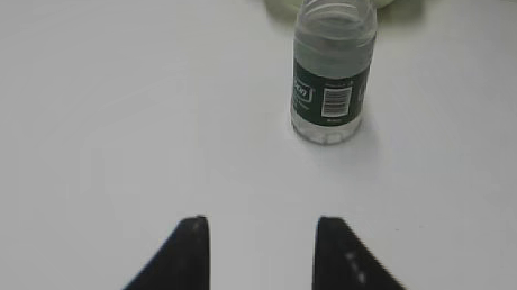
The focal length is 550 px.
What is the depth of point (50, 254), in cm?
38.4
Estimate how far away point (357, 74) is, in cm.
39.8
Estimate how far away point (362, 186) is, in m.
0.420
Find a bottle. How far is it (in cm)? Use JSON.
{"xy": [336, 24], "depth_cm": 37.0}
